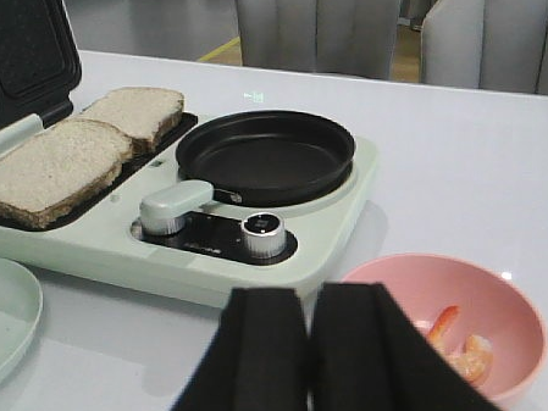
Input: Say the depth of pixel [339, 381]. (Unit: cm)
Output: approximately 8.2cm
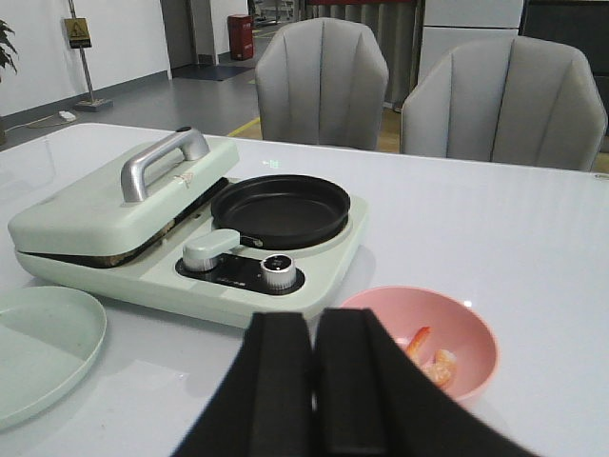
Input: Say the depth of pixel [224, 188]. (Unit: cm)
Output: approximately 63.8cm
